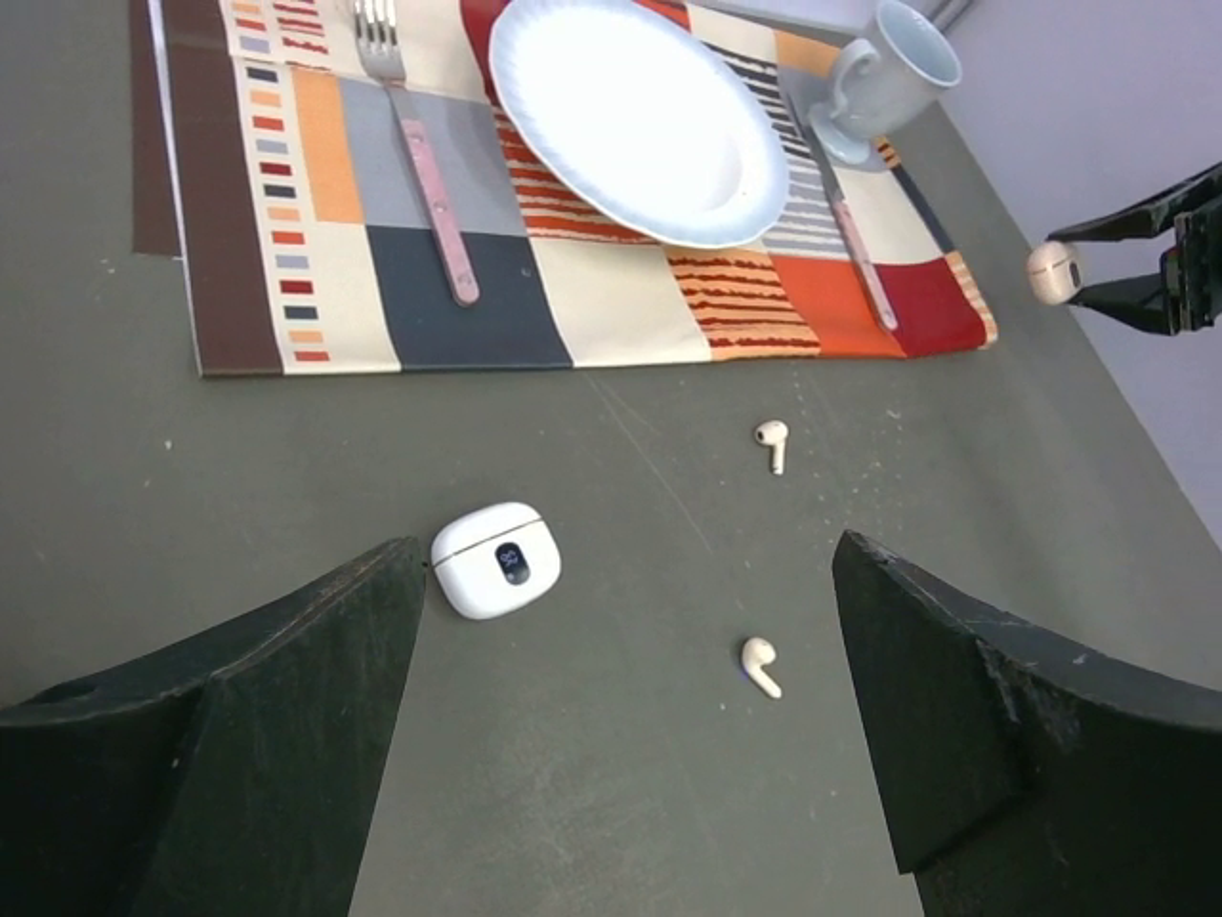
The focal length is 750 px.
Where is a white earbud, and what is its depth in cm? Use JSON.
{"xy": [757, 650], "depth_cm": 37.1}
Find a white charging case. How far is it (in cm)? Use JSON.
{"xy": [493, 554], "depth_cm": 31.4}
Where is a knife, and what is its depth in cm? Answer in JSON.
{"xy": [875, 295], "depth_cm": 55.0}
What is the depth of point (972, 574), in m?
0.484
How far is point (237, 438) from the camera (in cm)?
30.8
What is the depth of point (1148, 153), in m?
0.685
